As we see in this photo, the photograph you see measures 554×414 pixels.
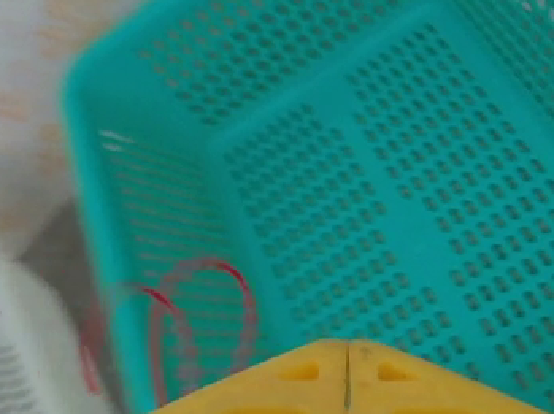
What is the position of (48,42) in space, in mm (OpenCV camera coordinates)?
(-143, -104, 398)

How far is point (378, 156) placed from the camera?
0.381 metres

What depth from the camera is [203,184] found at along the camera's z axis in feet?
1.354

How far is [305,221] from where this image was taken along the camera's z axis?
0.388 metres

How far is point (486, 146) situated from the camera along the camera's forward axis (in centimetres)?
35.2

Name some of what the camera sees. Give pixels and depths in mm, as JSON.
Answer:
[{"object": "teal basket", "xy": [472, 192], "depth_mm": 347}]

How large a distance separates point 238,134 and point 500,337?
0.217m

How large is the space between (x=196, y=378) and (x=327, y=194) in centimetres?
14.0

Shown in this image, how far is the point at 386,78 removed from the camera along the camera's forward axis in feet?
1.303

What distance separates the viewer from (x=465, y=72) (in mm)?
375

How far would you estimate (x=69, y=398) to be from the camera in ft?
1.002

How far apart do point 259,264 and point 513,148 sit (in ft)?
0.549

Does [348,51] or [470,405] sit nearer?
[470,405]

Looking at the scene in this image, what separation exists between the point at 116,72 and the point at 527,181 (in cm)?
24.9

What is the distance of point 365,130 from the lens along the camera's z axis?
39.0 cm

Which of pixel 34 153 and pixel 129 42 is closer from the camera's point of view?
pixel 129 42

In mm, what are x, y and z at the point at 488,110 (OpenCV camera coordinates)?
(127, -58, 359)
